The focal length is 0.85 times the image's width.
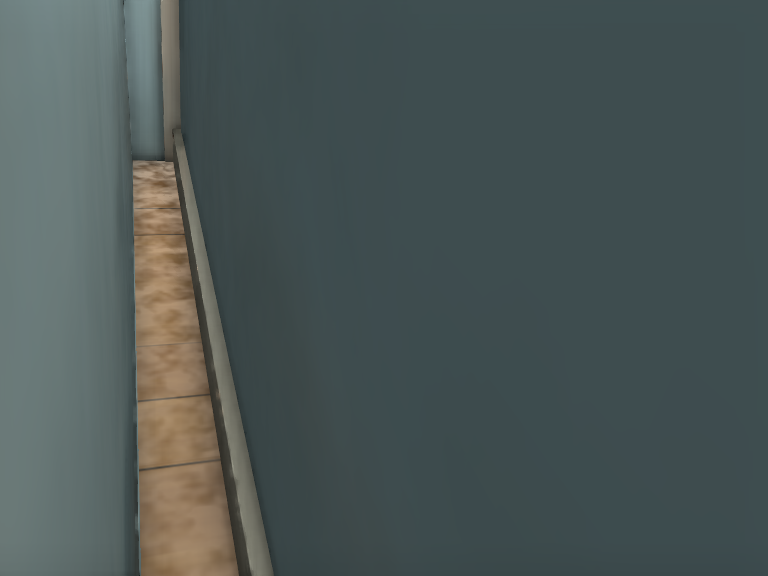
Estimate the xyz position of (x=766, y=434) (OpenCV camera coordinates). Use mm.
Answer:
(66, 25, 113)

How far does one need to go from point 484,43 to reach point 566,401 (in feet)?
0.358

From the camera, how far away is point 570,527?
16.8cm

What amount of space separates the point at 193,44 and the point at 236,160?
1.905 ft

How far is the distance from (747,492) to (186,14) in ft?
4.609

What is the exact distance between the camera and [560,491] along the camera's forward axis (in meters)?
0.171

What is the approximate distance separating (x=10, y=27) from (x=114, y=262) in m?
0.371

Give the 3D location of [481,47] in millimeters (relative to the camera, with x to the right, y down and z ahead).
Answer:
(30, -74, 200)

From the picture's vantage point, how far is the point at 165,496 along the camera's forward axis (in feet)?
2.552

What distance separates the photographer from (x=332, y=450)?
388 mm

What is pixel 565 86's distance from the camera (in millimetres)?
162

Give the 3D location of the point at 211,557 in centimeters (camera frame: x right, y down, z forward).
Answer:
(-18.9, 29.5, 71.6)

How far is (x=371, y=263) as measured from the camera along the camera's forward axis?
307mm

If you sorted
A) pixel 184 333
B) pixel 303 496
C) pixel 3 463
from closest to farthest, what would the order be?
pixel 3 463 → pixel 303 496 → pixel 184 333

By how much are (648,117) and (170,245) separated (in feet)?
4.170

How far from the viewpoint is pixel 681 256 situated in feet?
0.424

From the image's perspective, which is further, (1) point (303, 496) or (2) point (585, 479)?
(1) point (303, 496)

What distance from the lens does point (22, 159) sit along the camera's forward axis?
0.394 ft

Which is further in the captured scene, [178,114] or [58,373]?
[178,114]

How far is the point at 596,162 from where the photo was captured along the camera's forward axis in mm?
152

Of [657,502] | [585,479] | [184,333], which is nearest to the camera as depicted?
[657,502]

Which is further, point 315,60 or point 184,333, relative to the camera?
point 184,333

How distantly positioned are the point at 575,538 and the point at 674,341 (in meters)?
0.064
